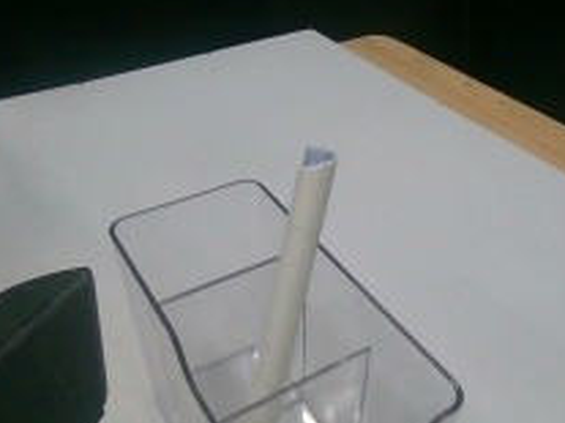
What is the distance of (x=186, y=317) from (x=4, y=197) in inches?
9.86

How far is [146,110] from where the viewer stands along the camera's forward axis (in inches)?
20.26

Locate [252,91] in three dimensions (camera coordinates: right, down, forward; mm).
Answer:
(-26, -107, 544)

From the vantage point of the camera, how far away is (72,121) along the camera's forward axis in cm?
49.9

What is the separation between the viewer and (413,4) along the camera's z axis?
144.2cm

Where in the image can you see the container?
(296, 372)

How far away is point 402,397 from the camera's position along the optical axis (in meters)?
0.181

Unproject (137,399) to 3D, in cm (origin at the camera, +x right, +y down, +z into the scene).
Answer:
(-6.8, 8.9, 28.0)

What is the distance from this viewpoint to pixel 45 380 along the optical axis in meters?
0.073

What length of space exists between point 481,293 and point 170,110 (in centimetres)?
30.7

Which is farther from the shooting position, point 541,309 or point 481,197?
point 481,197

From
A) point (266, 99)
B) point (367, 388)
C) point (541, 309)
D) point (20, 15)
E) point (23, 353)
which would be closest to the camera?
point (23, 353)

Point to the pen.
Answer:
(290,293)

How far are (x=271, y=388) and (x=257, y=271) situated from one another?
44 millimetres

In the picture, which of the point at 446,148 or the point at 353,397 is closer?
the point at 353,397

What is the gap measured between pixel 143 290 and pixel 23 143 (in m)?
0.323

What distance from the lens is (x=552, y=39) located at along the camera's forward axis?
5.007ft

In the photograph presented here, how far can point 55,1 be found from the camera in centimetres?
81.1

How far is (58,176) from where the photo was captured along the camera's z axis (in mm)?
433
